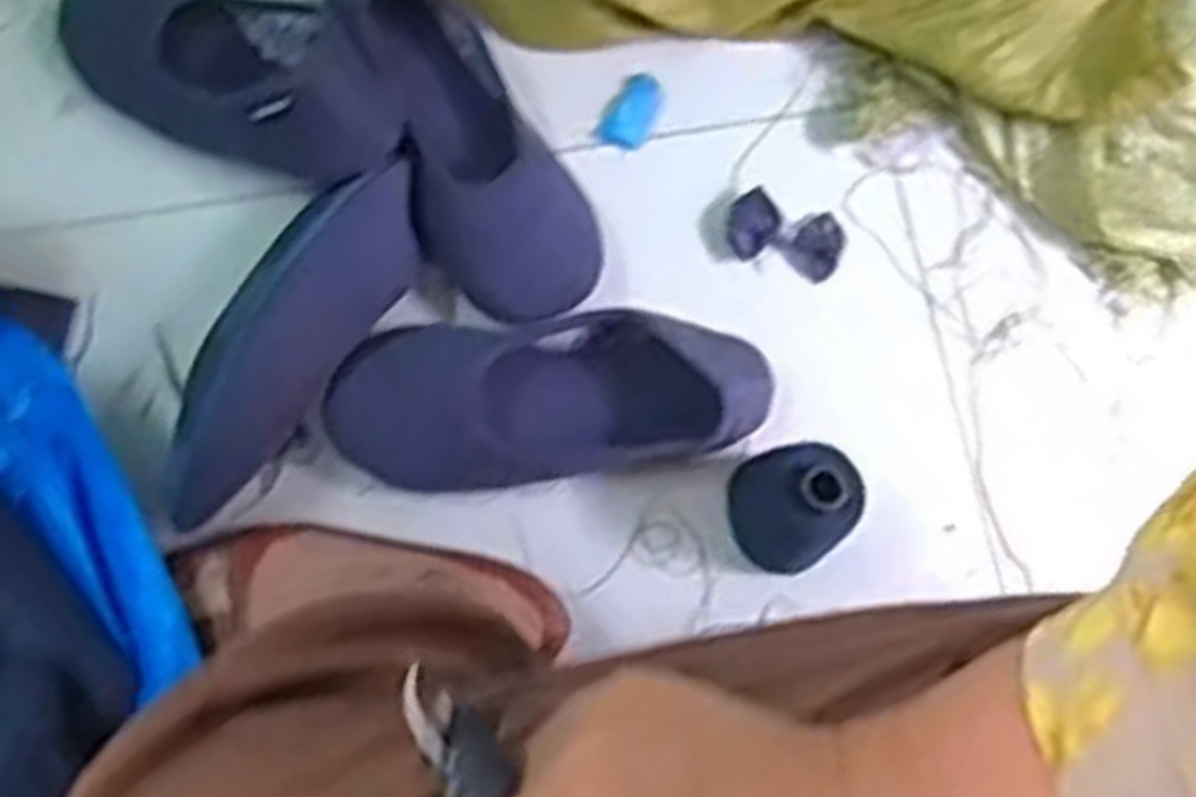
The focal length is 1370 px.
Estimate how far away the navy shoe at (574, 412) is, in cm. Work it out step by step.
Edges: (322, 418), (773, 381)
Real size parallel to the image plane ≈ 25.8 cm
Size in pixels = √((773 - 322)² + (418 - 381)²) = 453 px
Depth = focal length × real size / size in pixels = 1370 × 25.8 / 453 = 78.0 cm
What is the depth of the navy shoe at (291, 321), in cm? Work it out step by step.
Edges: (411, 181), (163, 498)
Real size parallel to the image plane ≈ 24.2 cm
Size in pixels = √((411 - 163)² + (498 - 181)²) = 402 px
Depth = focal length × real size / size in pixels = 1370 × 24.2 / 402 = 82.5 cm
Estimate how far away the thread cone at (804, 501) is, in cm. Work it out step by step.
Edges: (726, 504), (865, 504)
Real size parallel to the image plane ≈ 7.7 cm
Size in pixels = 865 - 726 = 139 px
Depth = focal length × real size / size in pixels = 1370 × 7.7 / 139 = 75.9 cm
